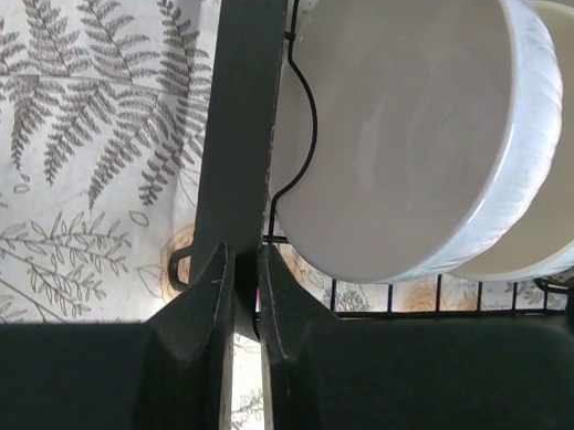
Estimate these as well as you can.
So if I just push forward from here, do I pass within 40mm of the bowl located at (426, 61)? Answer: No.
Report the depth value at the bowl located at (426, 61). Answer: 152mm.
